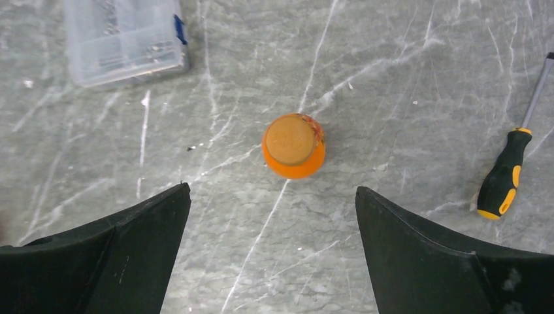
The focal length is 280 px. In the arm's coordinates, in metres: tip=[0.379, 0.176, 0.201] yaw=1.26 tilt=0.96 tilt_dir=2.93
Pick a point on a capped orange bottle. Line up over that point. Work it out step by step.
Capped orange bottle: at (294, 165)
Spot straight below the gripper: (301, 185)
Gap right in the picture ≈ 0.005 m, after correcting for the viewing angle (in raw pixels, the point is left of the landing spot)
Gap up in the picture ≈ 0.017 m
Picture right, in the arm's axes = (cos(yaw), sin(yaw)) = (cos(1.26), sin(1.26)) = (0.306, 0.952)
Picture up, in the arm's axes = (-sin(yaw), cos(yaw)) = (-0.952, 0.306)
Move = gap right * picture right + gap up * picture up = 0.005 * (0.306, 0.952) + 0.017 * (-0.952, 0.306) = (-0.015, 0.010) m
Target = tip + move = (0.379, 0.176) + (-0.015, 0.010) = (0.364, 0.186) m
Distance to move = sqrt((-0.015)^2 + 0.010^2) = 0.018 m
Lined up before moving (within 0.02 m)? 0.018 < 0.02, so yes
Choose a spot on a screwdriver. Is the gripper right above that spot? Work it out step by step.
Screwdriver: at (506, 171)
Spot straight below the gripper: (301, 185)
Gap right in the picture ≈ 0.217 m
Gap up in the picture ≈ 0.015 m
Picture right, in the arm's axes = (cos(yaw), sin(yaw)) = (cos(1.26), sin(1.26)) = (0.306, 0.952)
Picture up, in the arm's axes = (-sin(yaw), cos(yaw)) = (-0.952, 0.306)
Move = gap right * picture right + gap up * picture up = 0.217 * (0.306, 0.952) + 0.015 * (-0.952, 0.306) = (0.052, 0.211) m
Target = tip + move = (0.379, 0.176) + (0.052, 0.211) = (0.431, 0.387) m
Distance to move = sqrt(0.052^2 + 0.211^2) = 0.217 m
Lined up (within 0.02 m)? 0.217 >= 0.02, so no
